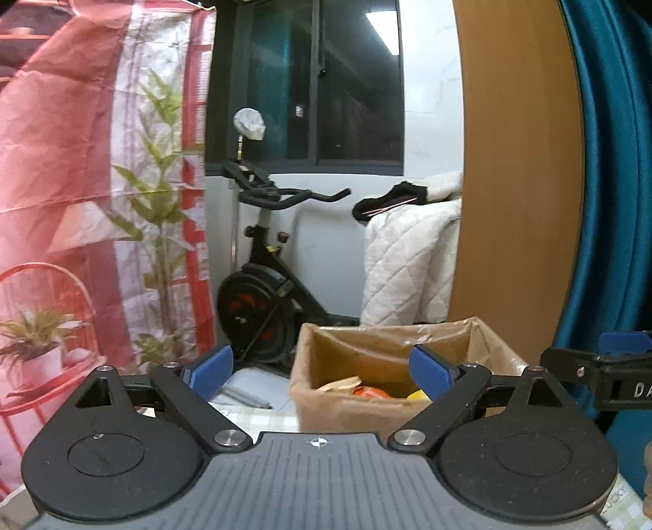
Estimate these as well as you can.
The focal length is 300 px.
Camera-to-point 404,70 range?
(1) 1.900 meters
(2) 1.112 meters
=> 2
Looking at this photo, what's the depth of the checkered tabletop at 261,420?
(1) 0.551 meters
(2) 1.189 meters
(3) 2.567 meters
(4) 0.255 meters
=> 1
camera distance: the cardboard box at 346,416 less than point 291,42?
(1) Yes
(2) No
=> 1
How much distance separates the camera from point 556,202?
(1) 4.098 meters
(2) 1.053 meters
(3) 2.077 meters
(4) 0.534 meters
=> 4
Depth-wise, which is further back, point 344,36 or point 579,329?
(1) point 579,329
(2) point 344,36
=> 2
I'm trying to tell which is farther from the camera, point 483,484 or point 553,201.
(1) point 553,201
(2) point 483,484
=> 1
